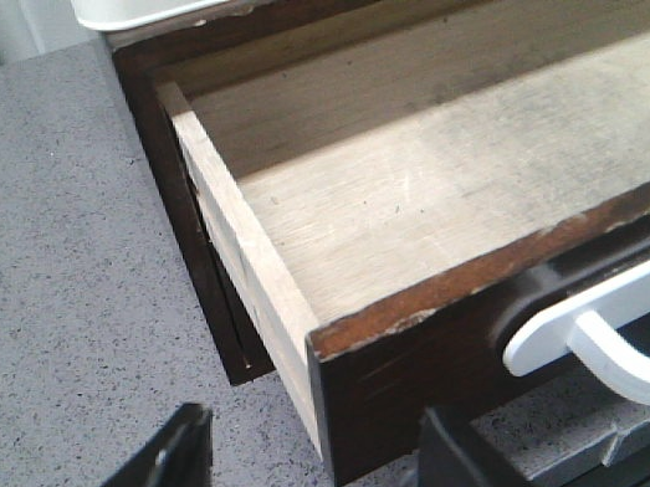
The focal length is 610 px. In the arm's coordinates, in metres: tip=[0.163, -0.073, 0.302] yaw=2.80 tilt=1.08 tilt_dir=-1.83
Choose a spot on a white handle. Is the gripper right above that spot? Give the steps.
White handle: at (613, 342)
Where the gripper would land: below the picture
Error right in the picture ≈ 0.077 m
Error up in the picture ≈ 0.044 m
Picture right, in the arm's axes = (cos(yaw), sin(yaw)) = (cos(2.80), sin(2.80)) = (-0.942, 0.335)
Picture up, in the arm's axes = (-sin(yaw), cos(yaw)) = (-0.335, -0.942)
Move = error right × picture right + error up × picture up = 0.077 × (-0.942, 0.335) + 0.044 × (-0.335, -0.942) = (-0.087, -0.016) m
Target = tip + move = (0.163, -0.073) + (-0.087, -0.016) = (0.076, -0.089) m
Distance to move = √((-0.087)² + (-0.016)²) = 0.088 m
Lined up (within 0.02 m)? 0.088 ≥ 0.02, so no
